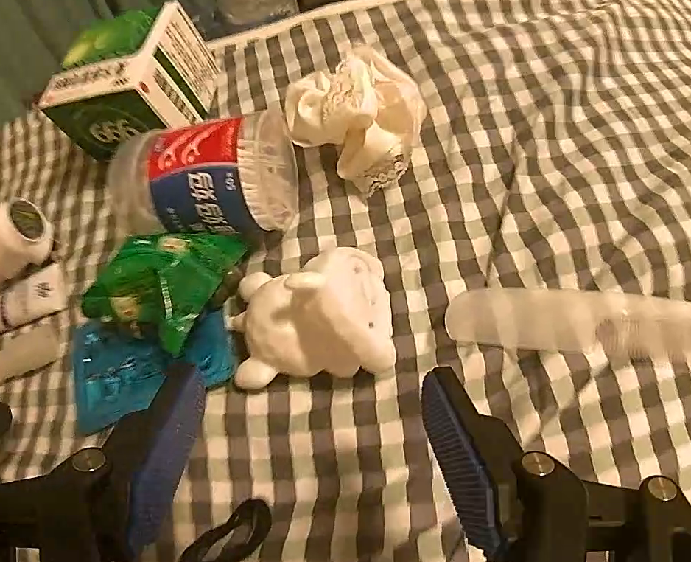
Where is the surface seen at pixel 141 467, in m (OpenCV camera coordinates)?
(-0.038, 0.036, 0.075)

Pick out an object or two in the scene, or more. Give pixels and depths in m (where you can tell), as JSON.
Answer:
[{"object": "white ceramic animal figurine", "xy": [322, 324], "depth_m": 0.161}, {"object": "black hair tie", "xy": [226, 537]}, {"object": "translucent plastic comb", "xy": [605, 331], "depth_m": 0.165}]

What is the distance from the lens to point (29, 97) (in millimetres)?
1179

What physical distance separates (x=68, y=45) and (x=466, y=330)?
1931 millimetres

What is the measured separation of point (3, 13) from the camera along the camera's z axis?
40.01 inches

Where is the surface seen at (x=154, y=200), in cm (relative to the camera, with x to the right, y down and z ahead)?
(-9.1, -3.8, 20.0)

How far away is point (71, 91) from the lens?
225 millimetres

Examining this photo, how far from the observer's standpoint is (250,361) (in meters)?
0.184

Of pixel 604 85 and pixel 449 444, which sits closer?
pixel 449 444

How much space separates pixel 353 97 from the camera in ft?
0.658

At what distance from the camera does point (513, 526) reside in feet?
0.223

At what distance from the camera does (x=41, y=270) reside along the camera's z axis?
251mm

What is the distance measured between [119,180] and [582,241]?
22.4cm

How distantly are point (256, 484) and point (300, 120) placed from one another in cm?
17.3

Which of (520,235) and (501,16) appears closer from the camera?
(520,235)

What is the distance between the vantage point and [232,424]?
0.183 metres

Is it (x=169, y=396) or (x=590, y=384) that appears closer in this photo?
(x=169, y=396)

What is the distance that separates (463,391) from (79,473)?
85 millimetres
